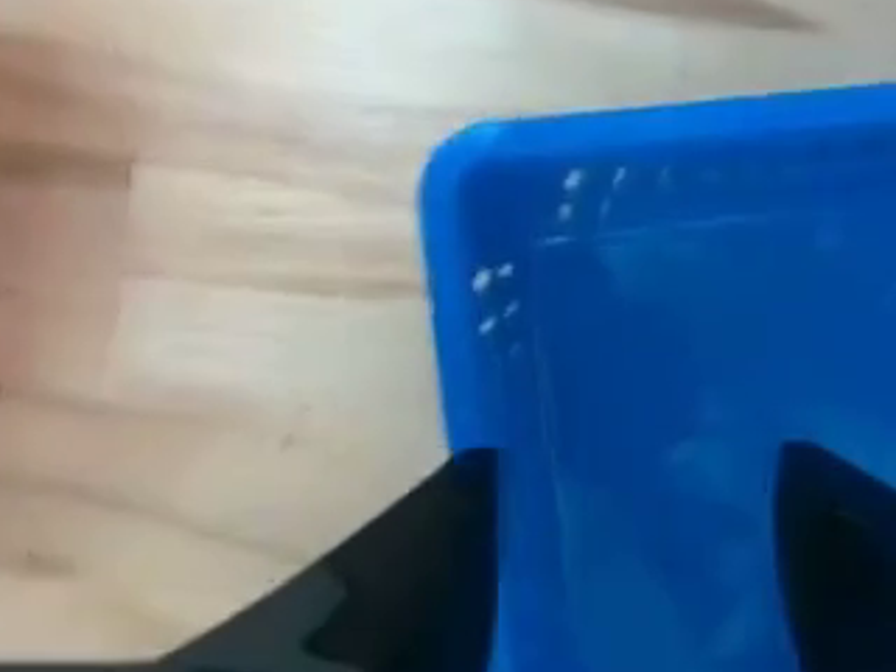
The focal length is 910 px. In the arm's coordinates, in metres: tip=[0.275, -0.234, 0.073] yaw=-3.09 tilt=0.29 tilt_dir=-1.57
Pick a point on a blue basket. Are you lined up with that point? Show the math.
Blue basket: pixel (880, 354)
Going straight down, the gripper lands at: (594, 395)
Offset right in the image ≈ 0.058 m
Offset up in the image ≈ 0.008 m
Image right, in the arm's axes = (cos(yaw), sin(yaw)) = (cos(-3.09), sin(-3.09)) = (-0.999, -0.052)
Image up, in the arm's axes = (-sin(yaw), cos(yaw)) = (0.052, -0.999)
Move = offset right × image right + offset up × image up = 0.058 × (-0.999, -0.052) + 0.008 × (0.052, -0.999) = (-0.058, -0.011) m
Target = tip + move = (0.275, -0.234) + (-0.058, -0.011) = (0.217, -0.245) m
Length of the move = √((-0.058)² + (-0.011)²) = 0.059 m
Lined up (within 0.02 m)? 0.059 ≥ 0.02, so no
